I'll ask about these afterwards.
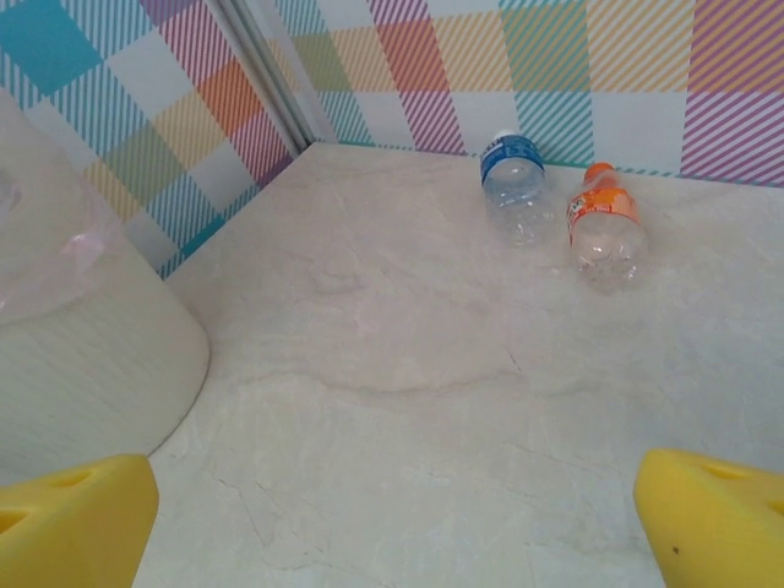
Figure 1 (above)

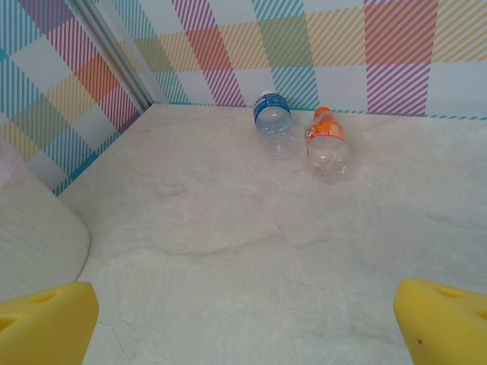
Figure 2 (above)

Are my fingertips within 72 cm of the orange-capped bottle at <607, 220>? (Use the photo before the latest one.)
Yes

